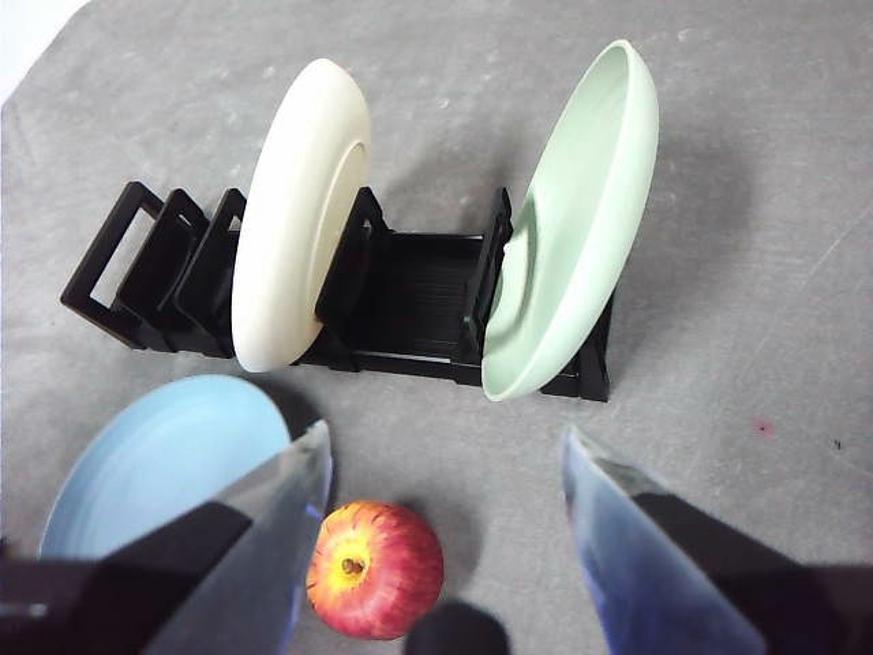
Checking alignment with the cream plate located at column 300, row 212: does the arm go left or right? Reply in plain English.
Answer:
The answer is left.
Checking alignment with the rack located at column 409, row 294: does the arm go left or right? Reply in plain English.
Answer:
The answer is left.
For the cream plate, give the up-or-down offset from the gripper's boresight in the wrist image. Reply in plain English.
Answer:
Target offset 1.3 cm up.
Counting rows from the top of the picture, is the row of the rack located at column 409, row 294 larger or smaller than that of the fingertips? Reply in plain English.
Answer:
The row number is smaller for the rack located at column 409, row 294.
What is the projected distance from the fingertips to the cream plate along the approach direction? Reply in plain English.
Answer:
19.5 cm.
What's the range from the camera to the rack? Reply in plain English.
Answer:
Maybe 46.4 cm.
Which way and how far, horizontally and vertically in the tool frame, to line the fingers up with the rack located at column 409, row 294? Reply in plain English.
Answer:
It's 2.7 cm left and 7.3 cm down in the gripper's frame.
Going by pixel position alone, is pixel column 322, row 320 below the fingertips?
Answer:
No.
